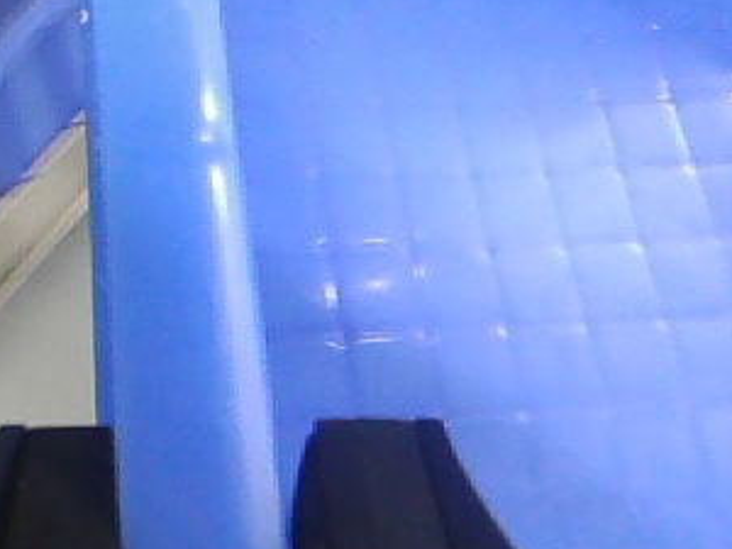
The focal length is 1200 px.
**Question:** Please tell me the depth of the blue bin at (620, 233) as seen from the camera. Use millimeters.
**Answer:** About 317 millimeters from the camera.

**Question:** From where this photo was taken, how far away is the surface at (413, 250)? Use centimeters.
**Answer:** Close to 31.0 centimeters.

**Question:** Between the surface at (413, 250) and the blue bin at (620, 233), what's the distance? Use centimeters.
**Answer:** Somewhere around 5.3 centimeters.

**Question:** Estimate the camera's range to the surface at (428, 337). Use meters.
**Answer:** Looks like 0.300 meters.

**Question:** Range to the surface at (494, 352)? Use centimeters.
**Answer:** About 30.5 centimeters.

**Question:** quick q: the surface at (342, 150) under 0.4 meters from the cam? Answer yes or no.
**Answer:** yes

